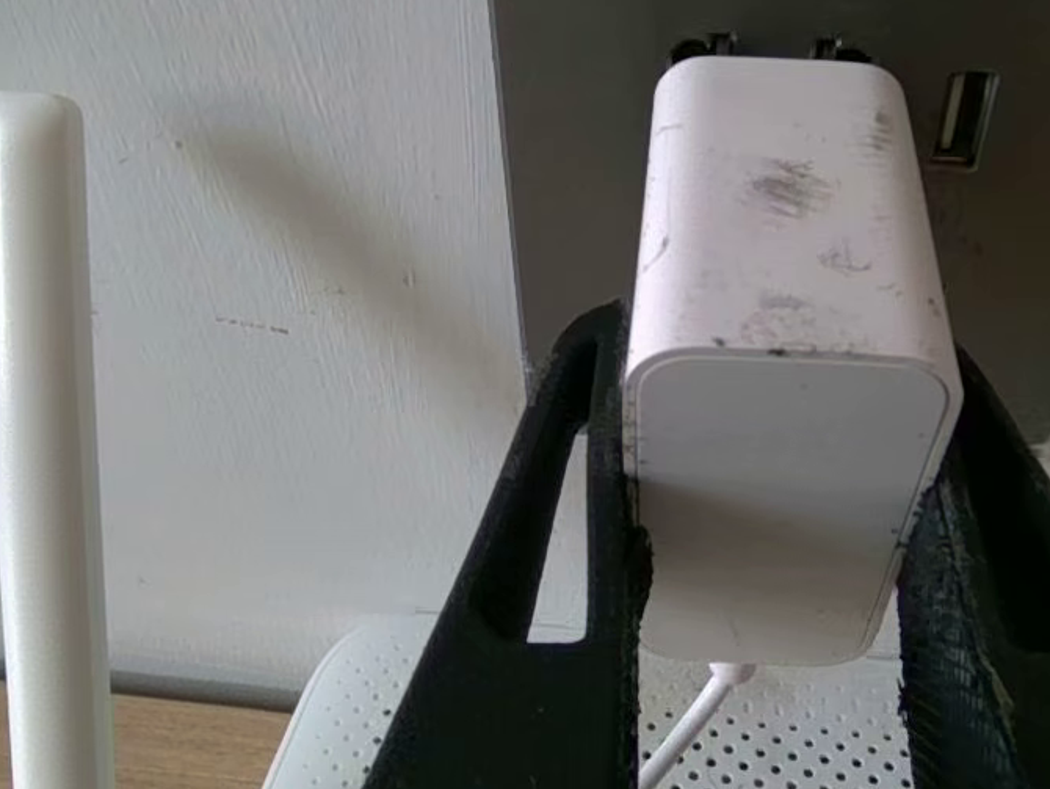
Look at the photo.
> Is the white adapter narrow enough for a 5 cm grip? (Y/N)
Y
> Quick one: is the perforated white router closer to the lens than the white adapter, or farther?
farther
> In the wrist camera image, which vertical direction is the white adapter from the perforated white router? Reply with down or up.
up
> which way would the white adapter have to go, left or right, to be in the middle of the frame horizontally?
left
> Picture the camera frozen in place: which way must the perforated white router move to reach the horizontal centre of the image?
left
